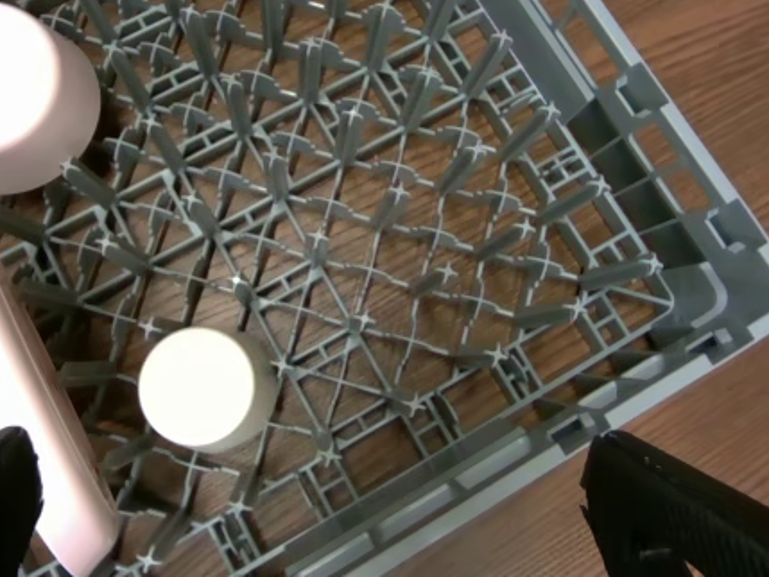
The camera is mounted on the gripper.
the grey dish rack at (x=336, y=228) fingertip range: 32.0 cm
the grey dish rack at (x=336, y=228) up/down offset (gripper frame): down 8.4 cm
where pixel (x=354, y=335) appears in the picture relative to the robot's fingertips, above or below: above
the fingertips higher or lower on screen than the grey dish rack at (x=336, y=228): lower
